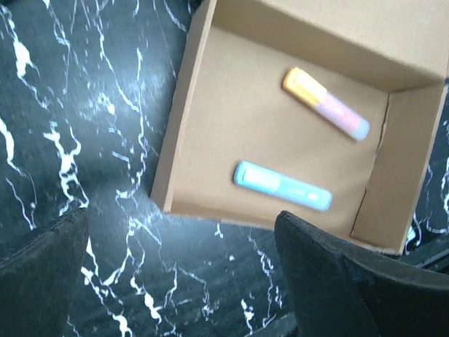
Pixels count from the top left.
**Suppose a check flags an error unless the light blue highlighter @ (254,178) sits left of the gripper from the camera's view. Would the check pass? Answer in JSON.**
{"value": "no"}

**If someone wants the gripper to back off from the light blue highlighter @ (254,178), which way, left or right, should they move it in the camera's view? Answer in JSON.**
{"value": "left"}

